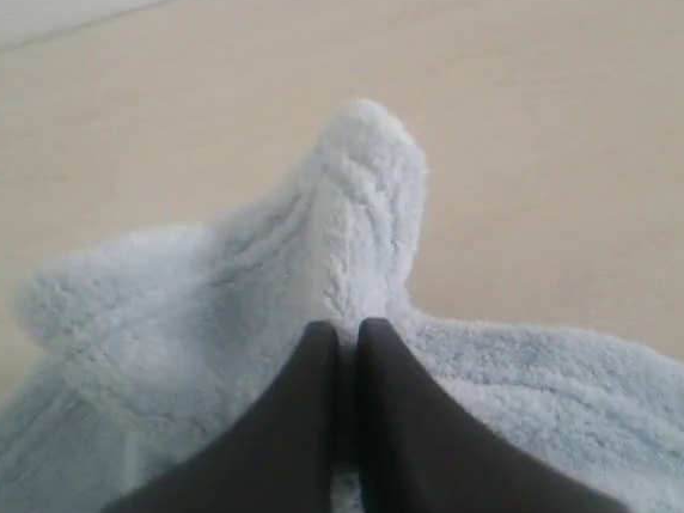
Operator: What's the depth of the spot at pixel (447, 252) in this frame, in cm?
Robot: 22.1 cm from the camera.
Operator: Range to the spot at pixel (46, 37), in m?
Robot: About 0.314 m from the camera.
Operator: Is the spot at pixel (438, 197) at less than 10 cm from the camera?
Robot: Nope.
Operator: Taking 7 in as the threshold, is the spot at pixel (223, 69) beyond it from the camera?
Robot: Yep.
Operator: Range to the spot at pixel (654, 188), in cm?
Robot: 21.9 cm.
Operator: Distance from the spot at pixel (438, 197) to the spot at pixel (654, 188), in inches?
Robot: Best guess: 3.1 in.
